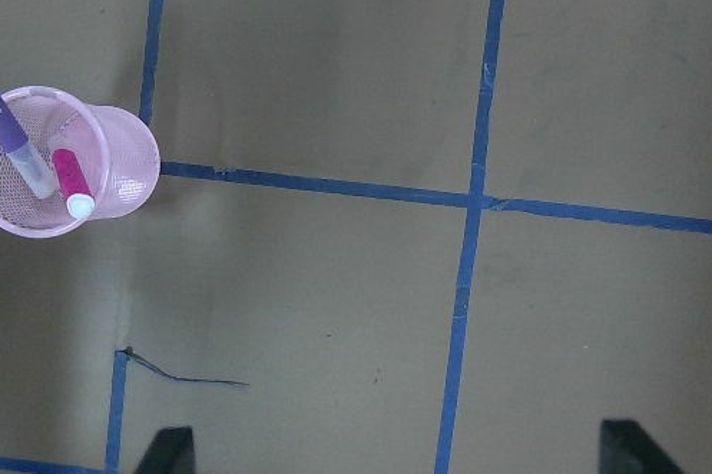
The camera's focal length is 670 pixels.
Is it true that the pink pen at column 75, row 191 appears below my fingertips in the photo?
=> No.
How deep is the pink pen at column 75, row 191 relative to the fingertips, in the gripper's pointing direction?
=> 23.1 cm.
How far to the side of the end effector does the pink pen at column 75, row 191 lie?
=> 16.8 cm left.
